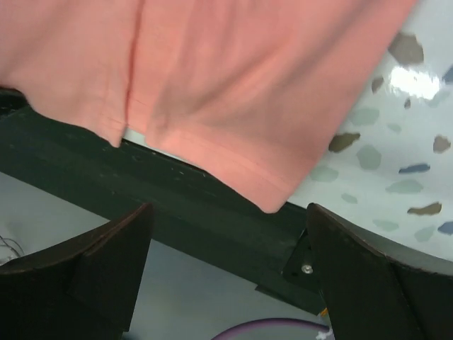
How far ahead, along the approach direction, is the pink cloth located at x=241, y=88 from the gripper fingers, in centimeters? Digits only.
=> 7.2
